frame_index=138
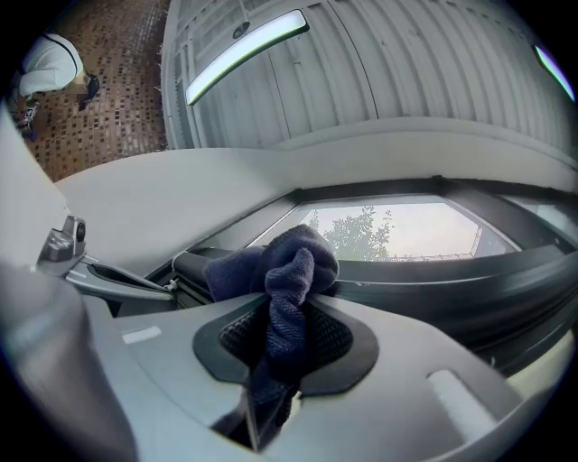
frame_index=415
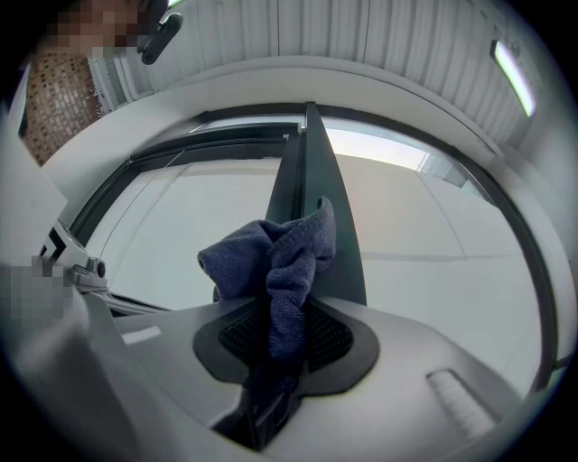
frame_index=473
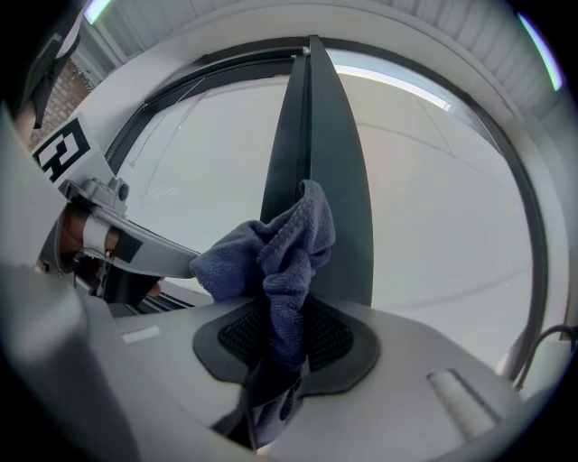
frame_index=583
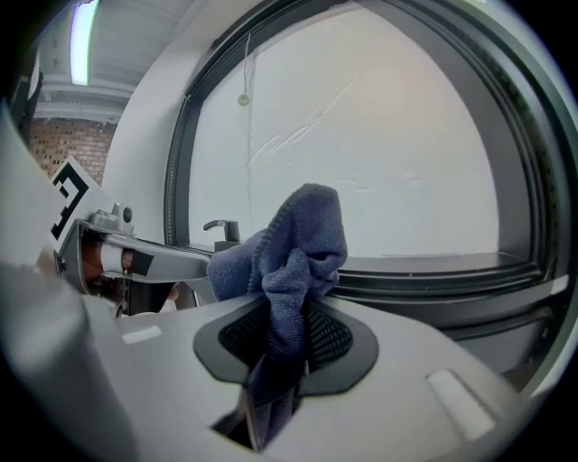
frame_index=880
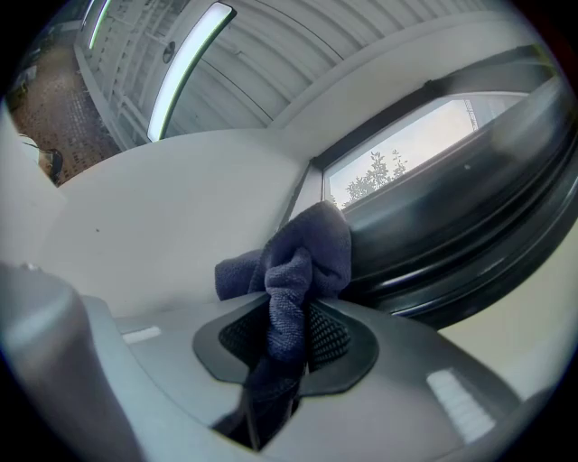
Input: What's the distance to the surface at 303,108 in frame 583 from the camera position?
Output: approx. 19 cm
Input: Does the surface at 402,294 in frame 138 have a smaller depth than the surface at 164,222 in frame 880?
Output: yes
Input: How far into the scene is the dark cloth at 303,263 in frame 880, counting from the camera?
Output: approx. 9 cm
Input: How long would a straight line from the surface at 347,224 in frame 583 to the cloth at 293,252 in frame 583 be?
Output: approx. 10 cm
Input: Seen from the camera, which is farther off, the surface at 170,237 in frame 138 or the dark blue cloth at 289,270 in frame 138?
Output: the surface at 170,237 in frame 138
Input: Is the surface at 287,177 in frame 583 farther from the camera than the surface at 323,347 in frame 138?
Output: yes
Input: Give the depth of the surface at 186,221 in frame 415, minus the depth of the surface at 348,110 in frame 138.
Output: -52 cm
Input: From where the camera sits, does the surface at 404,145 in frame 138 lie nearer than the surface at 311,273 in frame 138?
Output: no
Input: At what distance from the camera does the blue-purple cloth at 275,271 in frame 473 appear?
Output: approx. 9 cm
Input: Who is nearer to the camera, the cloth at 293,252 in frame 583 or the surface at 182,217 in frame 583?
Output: the cloth at 293,252 in frame 583
